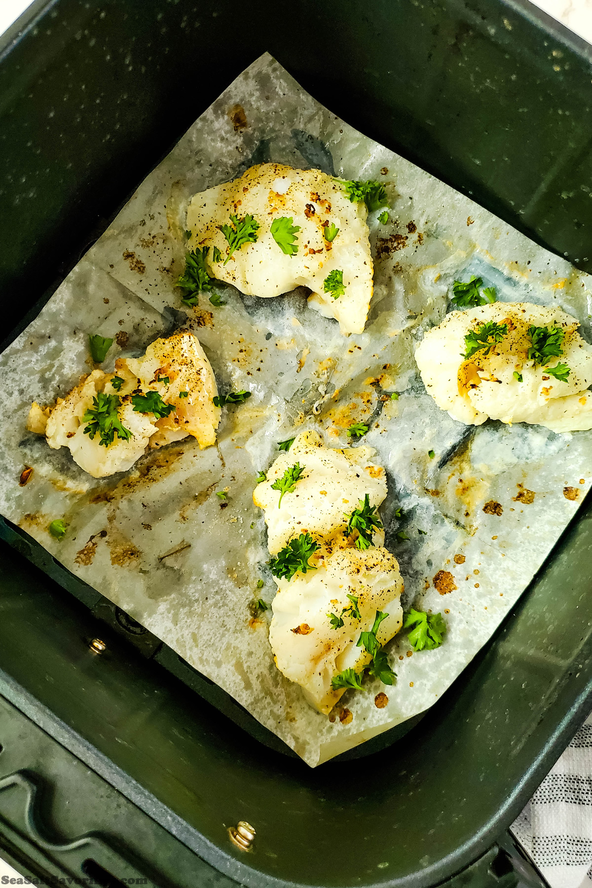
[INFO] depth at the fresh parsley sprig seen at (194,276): 37 centimetres
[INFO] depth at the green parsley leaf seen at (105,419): 35 centimetres
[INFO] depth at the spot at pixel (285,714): 35 centimetres
